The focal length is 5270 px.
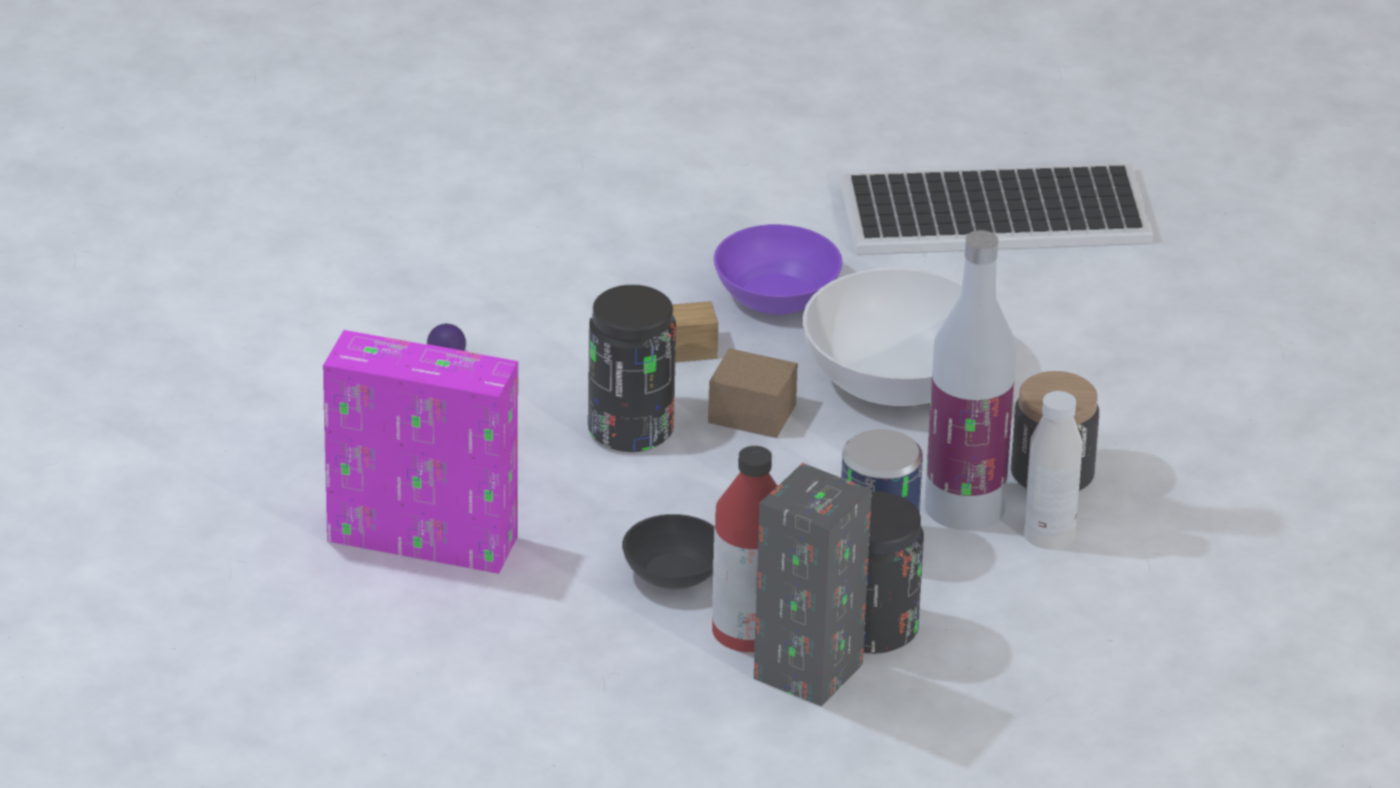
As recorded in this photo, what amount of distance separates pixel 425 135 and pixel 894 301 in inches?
22.89

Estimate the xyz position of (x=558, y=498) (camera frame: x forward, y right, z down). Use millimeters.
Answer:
(4932, -132, 98)

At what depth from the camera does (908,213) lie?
17.404 feet

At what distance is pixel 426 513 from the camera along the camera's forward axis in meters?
4.817

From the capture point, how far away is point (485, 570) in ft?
15.869

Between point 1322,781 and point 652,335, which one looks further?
point 652,335

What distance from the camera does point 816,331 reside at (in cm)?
509.6

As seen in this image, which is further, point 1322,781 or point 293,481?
point 293,481

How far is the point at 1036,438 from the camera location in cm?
483.0

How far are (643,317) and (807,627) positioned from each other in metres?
0.417

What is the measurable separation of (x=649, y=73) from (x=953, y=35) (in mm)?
335

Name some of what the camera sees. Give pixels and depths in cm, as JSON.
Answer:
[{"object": "jar", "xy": [631, 368], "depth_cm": 492.9}, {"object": "keyboard", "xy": [995, 208], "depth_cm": 531.5}]

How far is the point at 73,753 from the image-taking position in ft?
15.139

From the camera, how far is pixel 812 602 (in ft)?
15.186

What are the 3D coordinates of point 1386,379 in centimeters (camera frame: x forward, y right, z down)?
(511.7, 66.7, -1.4)

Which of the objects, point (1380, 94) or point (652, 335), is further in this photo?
point (1380, 94)

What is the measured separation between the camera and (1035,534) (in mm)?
4881

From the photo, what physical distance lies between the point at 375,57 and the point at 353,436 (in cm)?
86.0
